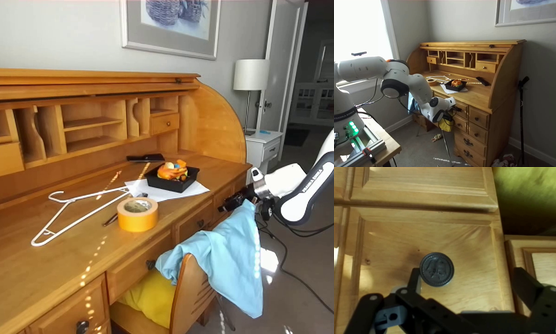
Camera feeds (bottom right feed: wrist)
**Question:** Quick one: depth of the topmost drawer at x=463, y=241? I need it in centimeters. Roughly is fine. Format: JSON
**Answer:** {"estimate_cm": 18}

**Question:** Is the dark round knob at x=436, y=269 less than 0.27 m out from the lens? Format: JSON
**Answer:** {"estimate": true}

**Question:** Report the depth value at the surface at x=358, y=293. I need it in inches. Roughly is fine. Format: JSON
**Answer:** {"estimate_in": 6}

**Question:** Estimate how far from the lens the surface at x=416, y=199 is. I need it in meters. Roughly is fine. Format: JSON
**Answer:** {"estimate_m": 0.19}

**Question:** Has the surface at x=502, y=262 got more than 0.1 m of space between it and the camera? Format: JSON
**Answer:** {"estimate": true}

